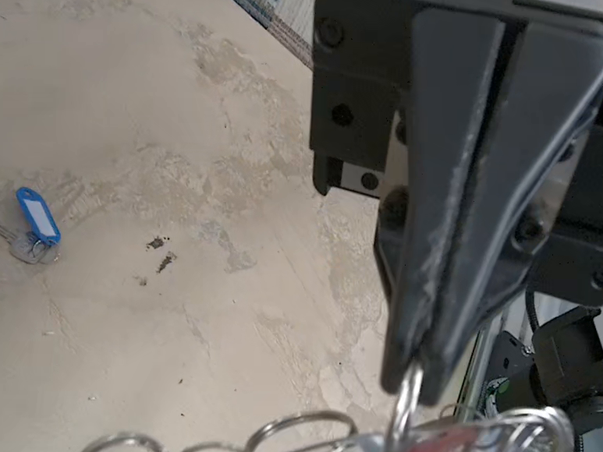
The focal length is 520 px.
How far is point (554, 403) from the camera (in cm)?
45.1
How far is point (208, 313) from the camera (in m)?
0.437
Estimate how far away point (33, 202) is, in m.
0.397
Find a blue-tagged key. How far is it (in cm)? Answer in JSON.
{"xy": [31, 201], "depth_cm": 39.6}
